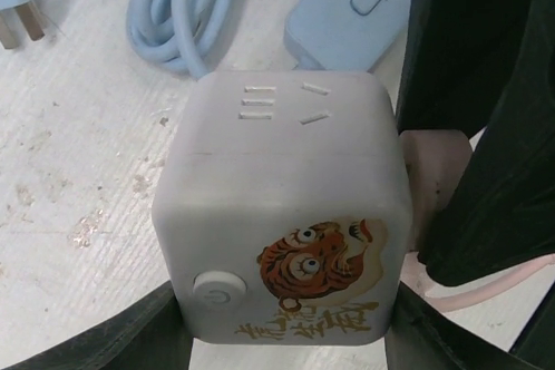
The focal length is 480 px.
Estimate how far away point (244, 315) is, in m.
0.120
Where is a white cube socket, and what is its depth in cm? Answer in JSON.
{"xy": [282, 204], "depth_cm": 9.9}
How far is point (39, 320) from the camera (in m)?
0.237
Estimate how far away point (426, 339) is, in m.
0.096
